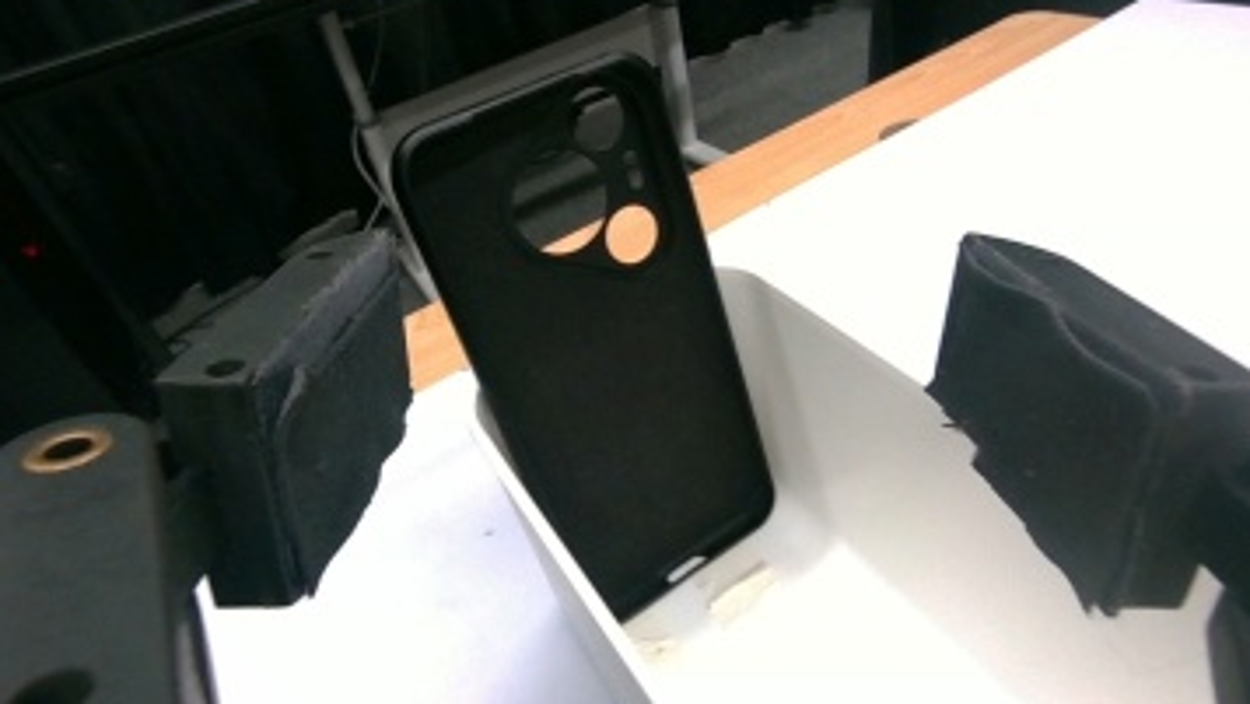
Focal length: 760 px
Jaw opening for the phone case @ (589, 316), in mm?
77 millimetres
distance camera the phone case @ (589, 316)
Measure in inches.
8.6 inches
